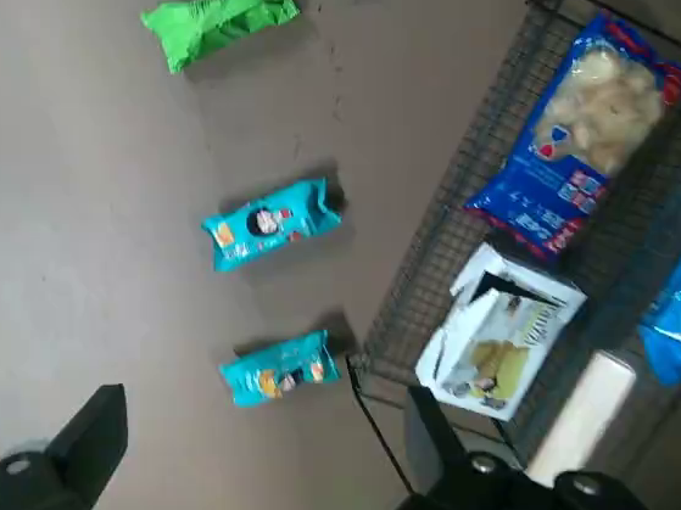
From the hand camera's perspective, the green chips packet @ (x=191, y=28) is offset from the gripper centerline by 19.0 centimetres up.
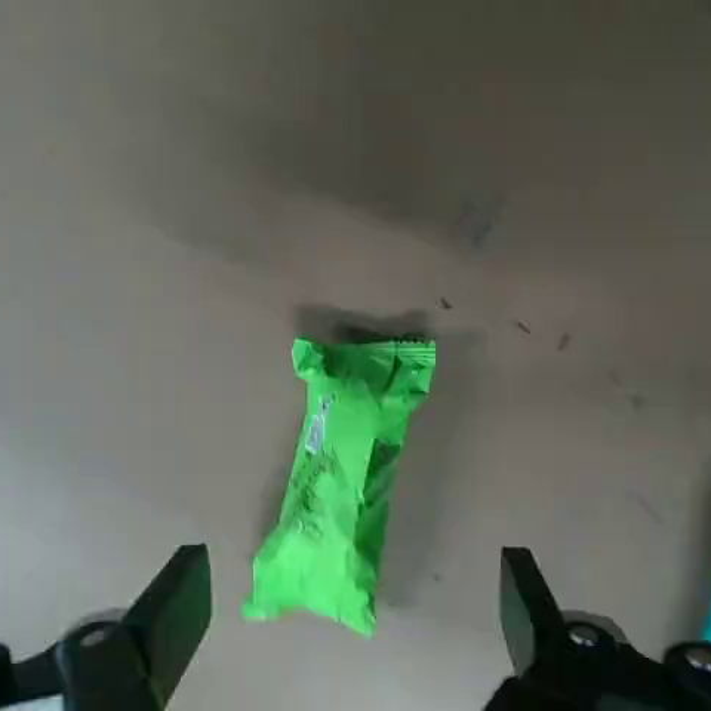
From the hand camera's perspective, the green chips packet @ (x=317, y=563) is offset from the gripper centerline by 3.3 centimetres down.
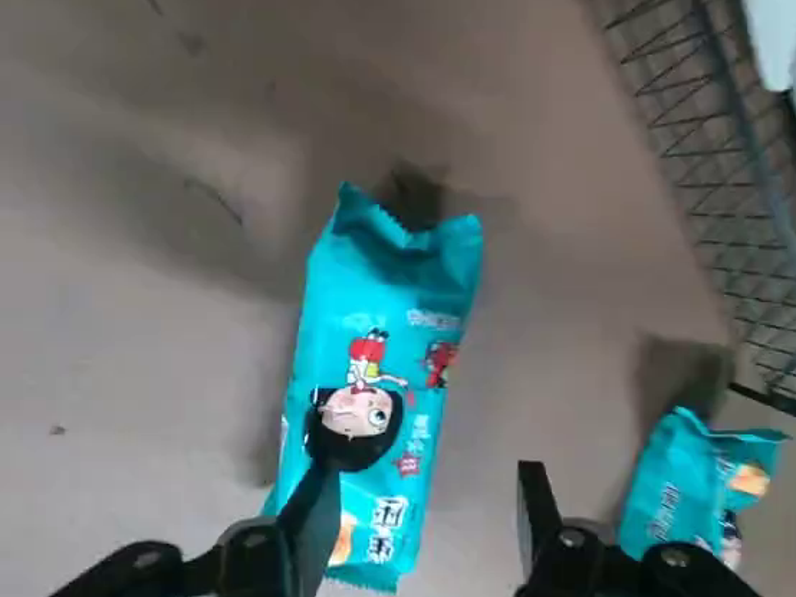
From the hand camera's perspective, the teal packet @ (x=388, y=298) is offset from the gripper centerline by 5.0 centimetres up.
